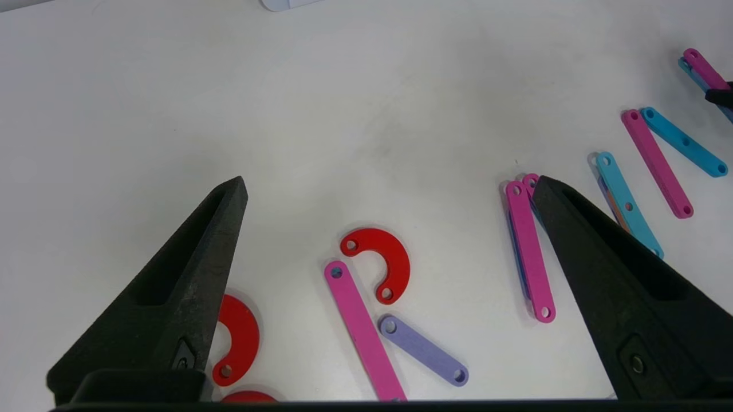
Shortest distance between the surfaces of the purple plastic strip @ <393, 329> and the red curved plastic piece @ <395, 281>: 0.4 inches
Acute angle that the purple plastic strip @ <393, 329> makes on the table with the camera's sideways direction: 34°
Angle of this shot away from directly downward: 16°
